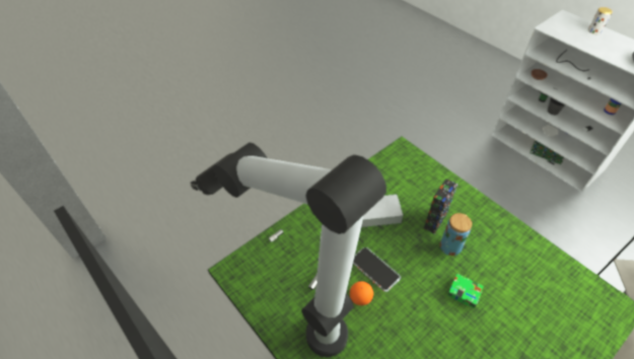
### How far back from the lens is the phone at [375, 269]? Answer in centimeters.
The phone at [375, 269] sits about 136 centimetres away.

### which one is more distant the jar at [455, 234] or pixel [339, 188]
the jar at [455, 234]

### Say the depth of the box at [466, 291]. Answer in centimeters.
I'd say 129 centimetres.

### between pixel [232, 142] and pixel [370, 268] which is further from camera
Probably pixel [232, 142].

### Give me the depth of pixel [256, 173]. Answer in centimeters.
It's roughly 88 centimetres from the lens.

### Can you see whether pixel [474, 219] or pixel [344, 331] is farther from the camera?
Looks like pixel [474, 219].

